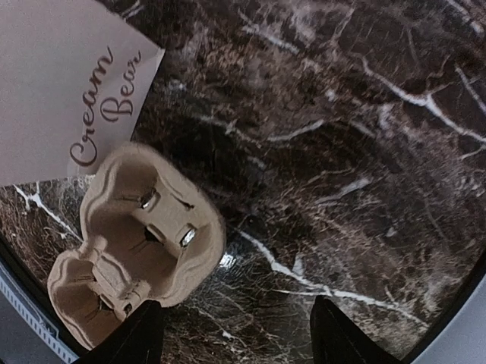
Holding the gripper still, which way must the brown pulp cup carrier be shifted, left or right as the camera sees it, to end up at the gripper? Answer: right
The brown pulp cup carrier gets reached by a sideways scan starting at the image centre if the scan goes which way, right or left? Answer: left
